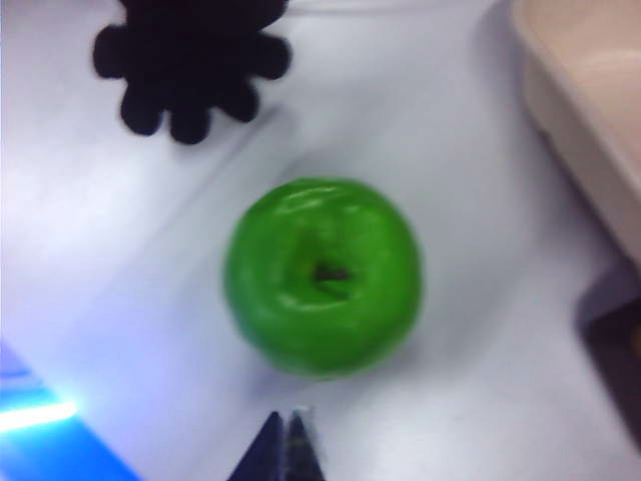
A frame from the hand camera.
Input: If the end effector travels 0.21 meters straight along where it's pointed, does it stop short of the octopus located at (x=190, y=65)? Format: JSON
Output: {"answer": false}
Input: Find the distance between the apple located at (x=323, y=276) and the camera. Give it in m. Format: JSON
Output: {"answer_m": 0.166}
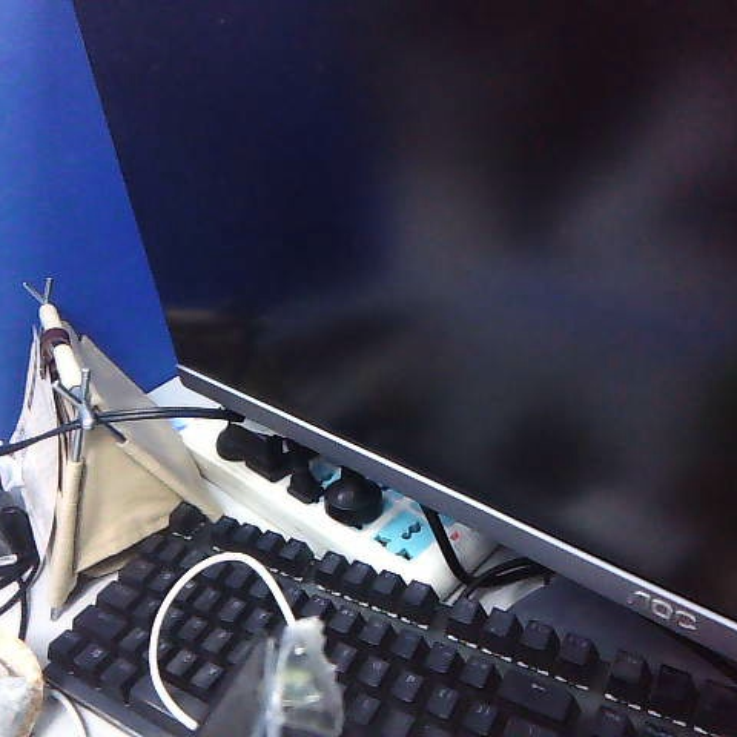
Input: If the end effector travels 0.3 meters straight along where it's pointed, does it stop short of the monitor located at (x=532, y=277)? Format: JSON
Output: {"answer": false}
